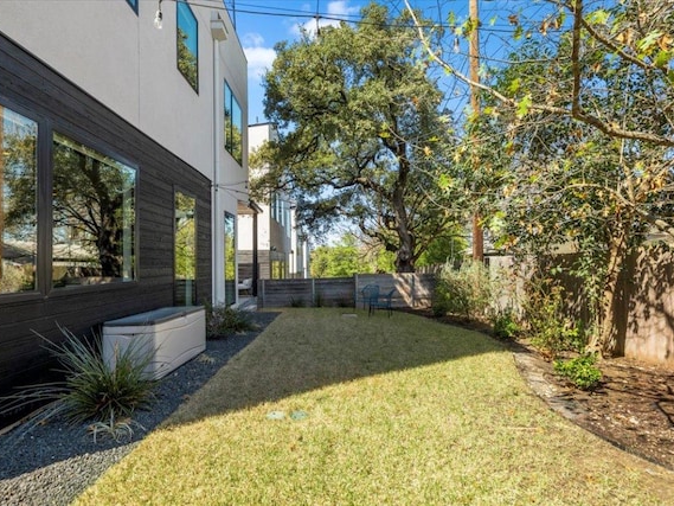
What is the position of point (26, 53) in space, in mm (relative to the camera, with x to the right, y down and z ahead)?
(-2662, -1706, 3523)

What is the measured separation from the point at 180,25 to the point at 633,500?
8.62 meters

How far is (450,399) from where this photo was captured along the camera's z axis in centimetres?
415

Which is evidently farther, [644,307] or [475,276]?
[475,276]

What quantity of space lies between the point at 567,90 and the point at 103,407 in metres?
5.23

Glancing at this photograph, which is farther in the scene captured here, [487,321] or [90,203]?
[487,321]

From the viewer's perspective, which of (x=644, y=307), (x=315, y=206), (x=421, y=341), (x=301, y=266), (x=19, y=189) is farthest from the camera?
(x=301, y=266)

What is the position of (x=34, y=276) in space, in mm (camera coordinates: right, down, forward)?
(-2671, 209, 3634)

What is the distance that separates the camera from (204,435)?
127 inches

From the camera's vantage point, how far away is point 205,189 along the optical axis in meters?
9.12

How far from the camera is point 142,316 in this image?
5.00 meters

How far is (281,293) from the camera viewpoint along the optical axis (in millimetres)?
12818

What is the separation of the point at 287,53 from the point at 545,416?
11965 millimetres

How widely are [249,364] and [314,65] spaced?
9250mm

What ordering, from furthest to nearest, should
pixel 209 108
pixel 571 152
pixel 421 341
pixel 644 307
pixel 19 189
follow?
pixel 209 108, pixel 421 341, pixel 644 307, pixel 571 152, pixel 19 189

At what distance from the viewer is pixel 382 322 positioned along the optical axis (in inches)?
378

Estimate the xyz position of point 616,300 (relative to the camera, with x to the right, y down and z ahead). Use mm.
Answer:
(3993, 678, 6159)

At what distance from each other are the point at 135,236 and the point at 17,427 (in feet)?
9.58

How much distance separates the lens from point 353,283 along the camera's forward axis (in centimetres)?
1291

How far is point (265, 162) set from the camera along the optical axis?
15.5 meters

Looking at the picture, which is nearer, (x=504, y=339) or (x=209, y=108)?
(x=504, y=339)

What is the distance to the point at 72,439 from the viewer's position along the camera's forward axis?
3.07 meters

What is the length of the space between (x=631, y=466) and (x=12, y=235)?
4.98 metres
